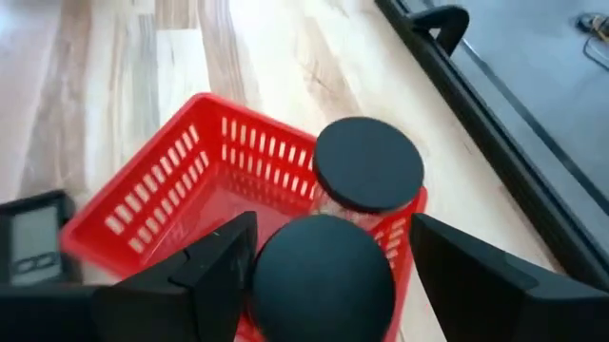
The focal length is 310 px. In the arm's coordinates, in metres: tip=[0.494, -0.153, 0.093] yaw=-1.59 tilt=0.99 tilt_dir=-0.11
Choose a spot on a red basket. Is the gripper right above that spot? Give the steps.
Red basket: at (152, 204)
Going straight down, the gripper lands at: (334, 224)
Offset right in the image ≈ -0.092 m
Offset up in the image ≈ 0.042 m
Image right, in the arm's axes = (cos(yaw), sin(yaw)) = (cos(-1.59), sin(-1.59)) = (-0.019, -1.000)
Image up, in the arm's axes = (-sin(yaw), cos(yaw)) = (1.000, -0.019)
Move = offset right × image right + offset up × image up = -0.092 × (-0.019, -1.000) + 0.042 × (1.000, -0.019) = (0.044, 0.091) m
Goal = tip + move = (0.494, -0.153) + (0.044, 0.091) = (0.538, -0.062) m
Distance to move = √(0.044² + 0.091²) = 0.101 m
Lined up (within 0.02 m)? 0.101 ≥ 0.02, so no
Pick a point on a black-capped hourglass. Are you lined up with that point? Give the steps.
Black-capped hourglass: at (366, 166)
Going straight down, the gripper lands at: (334, 224)
Offset right in the image ≈ 0.015 m
Offset up in the image ≈ 0.025 m
Image right, in the arm's axes = (cos(yaw), sin(yaw)) = (cos(-1.59), sin(-1.59)) = (-0.019, -1.000)
Image up, in the arm's axes = (-sin(yaw), cos(yaw)) = (1.000, -0.019)
Move = offset right × image right + offset up × image up = 0.015 × (-0.019, -1.000) + 0.025 × (1.000, -0.019) = (0.025, -0.015) m
Goal = tip + move = (0.494, -0.153) + (0.025, -0.015) = (0.519, -0.168) m
Distance to move = √(0.025² + (-0.015)²) = 0.029 m
Lined up (within 0.02 m)? 0.029 ≥ 0.02, so no
